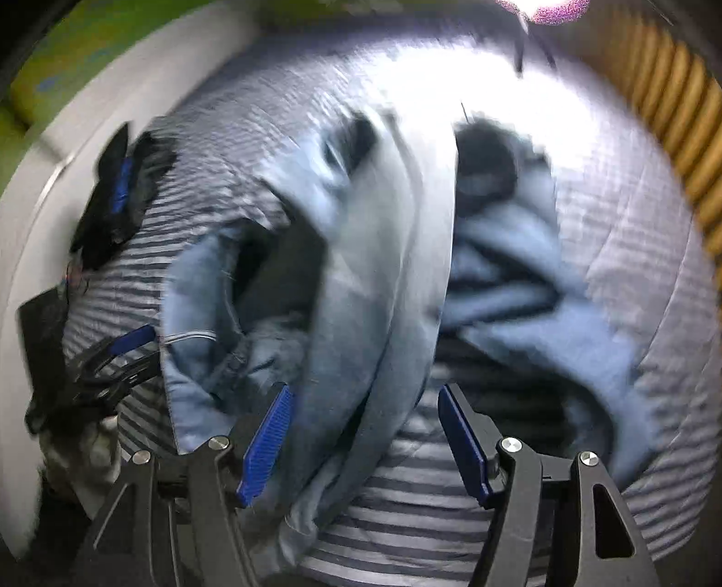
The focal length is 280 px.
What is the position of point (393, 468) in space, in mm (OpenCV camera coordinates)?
(26, 138, 194)

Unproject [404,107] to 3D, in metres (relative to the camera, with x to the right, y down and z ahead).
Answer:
(0.066, -0.290, 0.372)

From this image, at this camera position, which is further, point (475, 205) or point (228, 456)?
point (475, 205)

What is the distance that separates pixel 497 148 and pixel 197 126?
0.69 meters

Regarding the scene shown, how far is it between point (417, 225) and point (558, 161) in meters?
0.29

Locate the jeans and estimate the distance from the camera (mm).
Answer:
[376,271], 169 mm

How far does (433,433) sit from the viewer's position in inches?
7.77

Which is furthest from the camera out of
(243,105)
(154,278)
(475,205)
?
(243,105)

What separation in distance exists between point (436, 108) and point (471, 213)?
0.825 feet

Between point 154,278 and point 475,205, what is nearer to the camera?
point 475,205

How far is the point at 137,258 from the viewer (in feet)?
1.28

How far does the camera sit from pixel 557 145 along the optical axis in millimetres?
296

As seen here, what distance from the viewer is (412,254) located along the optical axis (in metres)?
0.17

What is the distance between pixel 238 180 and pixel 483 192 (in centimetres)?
34.6

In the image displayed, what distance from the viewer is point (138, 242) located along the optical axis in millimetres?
409

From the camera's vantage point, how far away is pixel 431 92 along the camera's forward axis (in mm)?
382

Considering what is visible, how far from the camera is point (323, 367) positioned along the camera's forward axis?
163mm

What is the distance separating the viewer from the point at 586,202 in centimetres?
25.7
